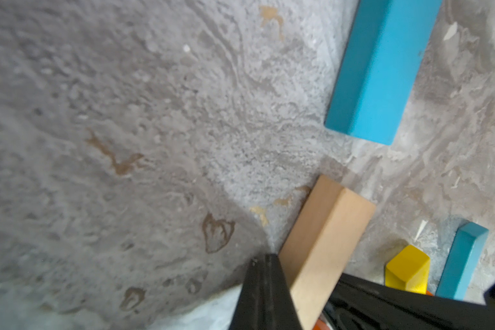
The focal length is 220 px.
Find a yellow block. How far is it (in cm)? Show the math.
Location: (407, 269)
Edges: (387, 264), (429, 271)
Size in pixels = sqrt((429 - 387)^2 + (271 - 264)^2) = 43 px
Actual size ≈ 3.0 cm
Distance = focal length * actual size / size in pixels = 220 * 3.0 / 43 = 15.3 cm
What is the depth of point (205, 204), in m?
0.08
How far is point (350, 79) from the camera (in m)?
0.08
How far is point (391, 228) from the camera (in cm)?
14.5
